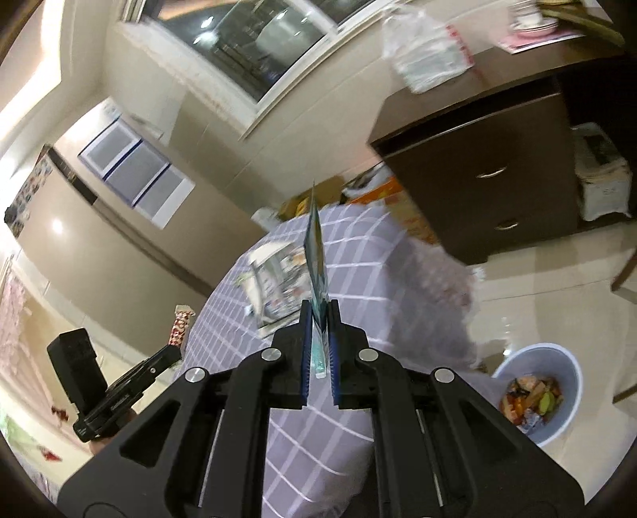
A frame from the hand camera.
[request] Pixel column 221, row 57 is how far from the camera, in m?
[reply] Around 1.056 metres.
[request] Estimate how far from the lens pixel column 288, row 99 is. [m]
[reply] Roughly 1.041 metres from the viewpoint.
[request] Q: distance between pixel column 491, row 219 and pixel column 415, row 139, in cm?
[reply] The distance is about 37.6 centimetres.
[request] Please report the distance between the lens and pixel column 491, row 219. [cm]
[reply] Depth: 67.1 centimetres.
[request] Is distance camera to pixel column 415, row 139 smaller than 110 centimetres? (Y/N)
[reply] Y.
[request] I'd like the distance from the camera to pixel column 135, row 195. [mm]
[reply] Pixel column 135, row 195 sits about 893 millimetres away.
